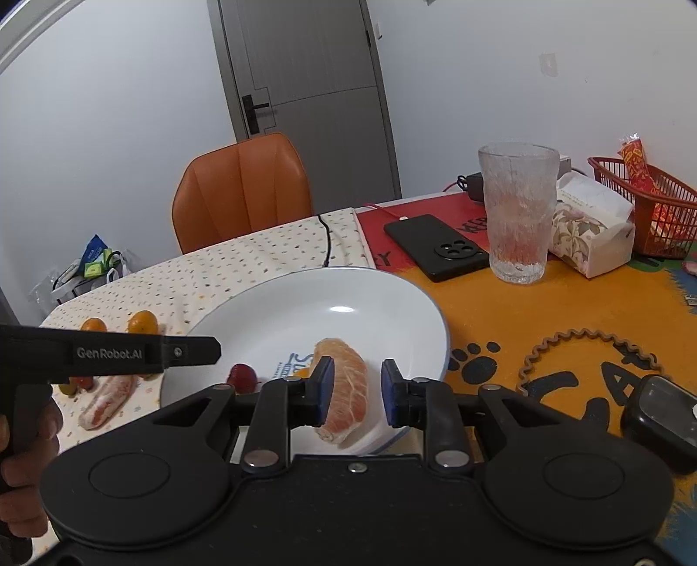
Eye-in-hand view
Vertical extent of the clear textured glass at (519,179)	5.0 inches
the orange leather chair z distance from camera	38.3 inches
